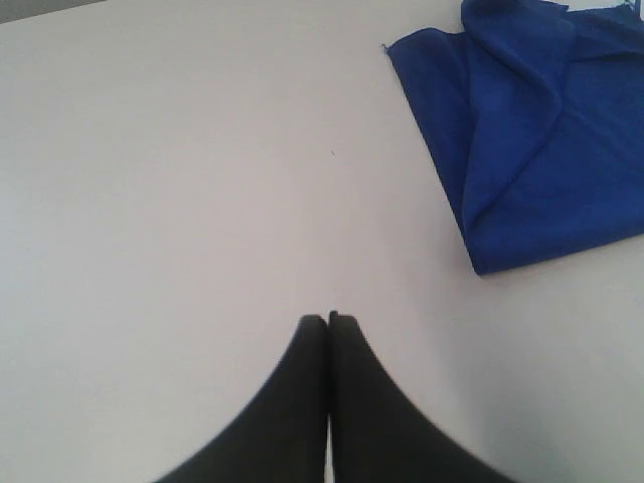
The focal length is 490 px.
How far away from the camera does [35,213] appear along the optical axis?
449 millimetres

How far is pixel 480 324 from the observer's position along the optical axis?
367mm

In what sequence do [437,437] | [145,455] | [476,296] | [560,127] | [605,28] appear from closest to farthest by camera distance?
[437,437]
[145,455]
[476,296]
[560,127]
[605,28]

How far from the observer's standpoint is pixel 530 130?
17.77 inches

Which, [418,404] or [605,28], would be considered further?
[605,28]

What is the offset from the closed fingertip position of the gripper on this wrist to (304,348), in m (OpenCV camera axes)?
(-0.005, -0.007, -0.023)

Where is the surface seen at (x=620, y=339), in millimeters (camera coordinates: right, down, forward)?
(212, 85, 354)

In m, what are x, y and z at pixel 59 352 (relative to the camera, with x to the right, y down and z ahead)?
(-0.193, 0.099, 0.372)

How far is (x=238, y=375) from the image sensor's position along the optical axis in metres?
0.354

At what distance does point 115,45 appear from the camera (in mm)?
580

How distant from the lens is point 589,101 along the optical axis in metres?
0.481

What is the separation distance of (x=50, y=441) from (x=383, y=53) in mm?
467

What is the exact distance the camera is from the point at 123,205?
45.0cm

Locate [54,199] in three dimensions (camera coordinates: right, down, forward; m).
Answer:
(-0.243, -0.018, 0.457)

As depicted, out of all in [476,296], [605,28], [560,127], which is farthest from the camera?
[605,28]

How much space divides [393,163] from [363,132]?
0.160 feet

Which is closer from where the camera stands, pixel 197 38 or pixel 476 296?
pixel 476 296

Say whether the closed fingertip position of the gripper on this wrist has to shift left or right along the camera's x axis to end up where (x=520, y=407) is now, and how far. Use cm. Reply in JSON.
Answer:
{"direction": "right", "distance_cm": 13.1}

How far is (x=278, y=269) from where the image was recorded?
15.88 inches

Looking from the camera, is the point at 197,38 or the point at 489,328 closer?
the point at 489,328

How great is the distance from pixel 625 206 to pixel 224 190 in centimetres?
33.9

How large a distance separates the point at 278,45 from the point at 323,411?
538mm

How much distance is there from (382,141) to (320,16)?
0.209 meters

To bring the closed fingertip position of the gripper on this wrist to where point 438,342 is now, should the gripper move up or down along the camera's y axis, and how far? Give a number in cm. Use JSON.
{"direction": "down", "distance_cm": 5.8}

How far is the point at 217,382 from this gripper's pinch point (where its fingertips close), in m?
0.257

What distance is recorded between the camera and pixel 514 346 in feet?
1.165

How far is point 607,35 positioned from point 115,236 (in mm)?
535
